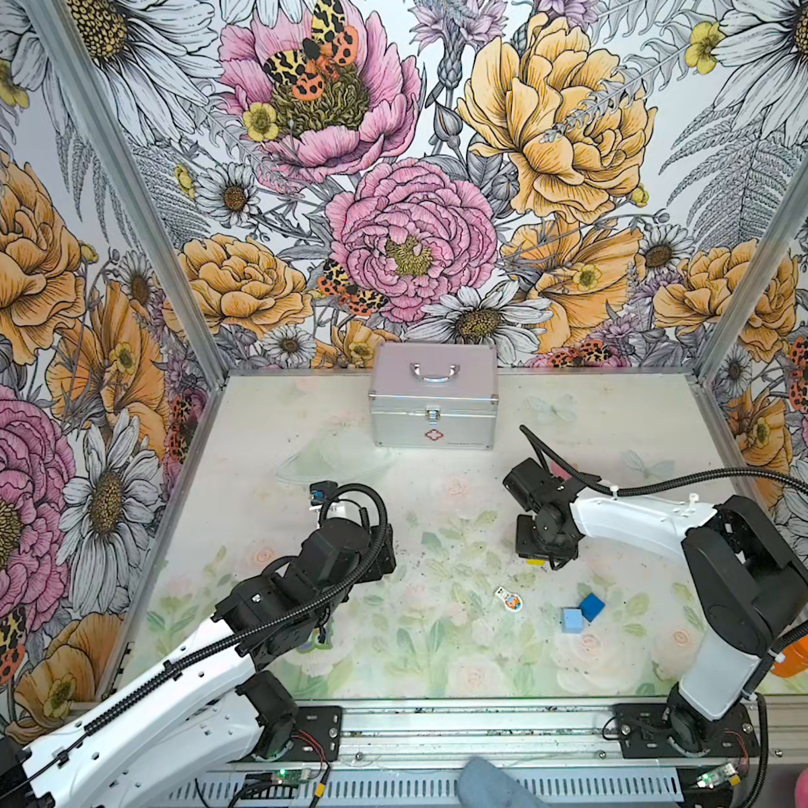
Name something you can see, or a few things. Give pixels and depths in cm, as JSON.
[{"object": "dark blue wood cube", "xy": [590, 606], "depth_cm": 85.6}, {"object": "aluminium front rail", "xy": [387, 755], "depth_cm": 74.5}, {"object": "small orange white toy", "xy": [512, 602], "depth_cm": 86.9}]
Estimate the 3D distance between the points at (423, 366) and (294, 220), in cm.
37.2
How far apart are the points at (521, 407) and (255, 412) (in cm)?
60.8
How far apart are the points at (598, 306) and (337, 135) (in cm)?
63.1
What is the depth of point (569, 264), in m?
1.056
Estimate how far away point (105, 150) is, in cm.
84.1
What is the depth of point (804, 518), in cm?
95.2
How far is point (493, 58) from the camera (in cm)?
79.0
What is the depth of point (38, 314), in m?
0.714
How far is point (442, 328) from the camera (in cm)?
118.5
